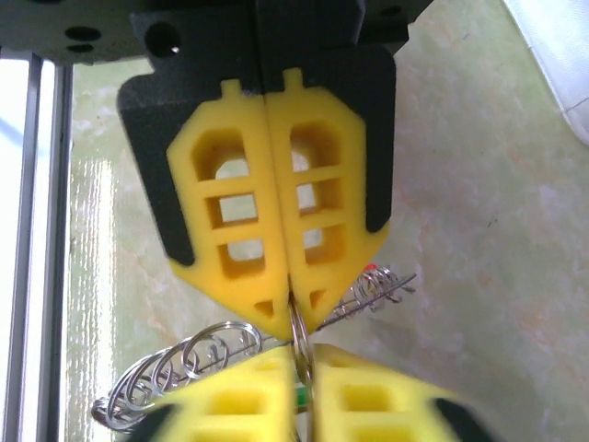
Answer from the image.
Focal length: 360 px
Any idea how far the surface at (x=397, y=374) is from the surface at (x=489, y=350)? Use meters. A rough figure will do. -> 0.25 meters
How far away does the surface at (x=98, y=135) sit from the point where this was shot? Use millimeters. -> 270 millimeters
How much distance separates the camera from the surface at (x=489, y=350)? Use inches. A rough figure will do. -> 11 inches
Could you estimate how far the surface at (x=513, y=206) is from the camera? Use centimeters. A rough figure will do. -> 31 centimeters
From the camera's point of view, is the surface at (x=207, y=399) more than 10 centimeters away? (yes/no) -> No
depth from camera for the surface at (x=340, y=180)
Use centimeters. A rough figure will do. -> 8 centimeters
